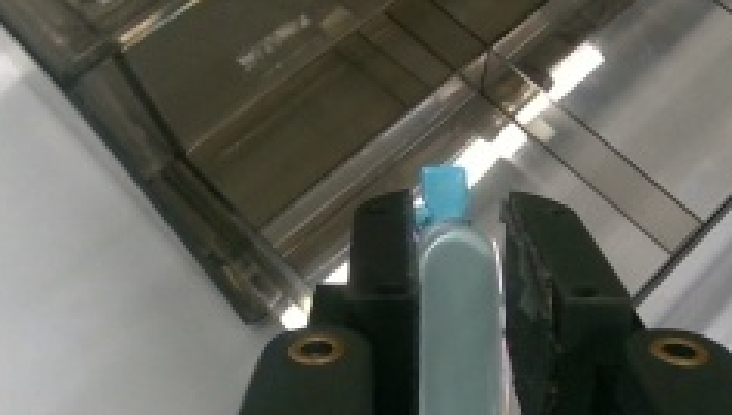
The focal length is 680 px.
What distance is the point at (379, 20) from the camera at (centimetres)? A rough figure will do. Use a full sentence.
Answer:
Along the camera's viewing axis, the point at (379, 20) is 24 cm out.
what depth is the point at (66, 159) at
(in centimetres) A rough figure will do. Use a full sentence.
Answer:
The estimated depth of the point at (66, 159) from the camera is 23 cm.
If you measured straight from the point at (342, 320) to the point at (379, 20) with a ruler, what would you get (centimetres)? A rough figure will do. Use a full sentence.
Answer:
The point at (342, 320) and the point at (379, 20) are 18 cm apart.
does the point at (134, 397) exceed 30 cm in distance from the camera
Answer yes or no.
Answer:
No
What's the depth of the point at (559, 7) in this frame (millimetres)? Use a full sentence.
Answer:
From the lens, the point at (559, 7) is about 240 mm away.
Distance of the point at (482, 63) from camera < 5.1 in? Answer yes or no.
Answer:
No
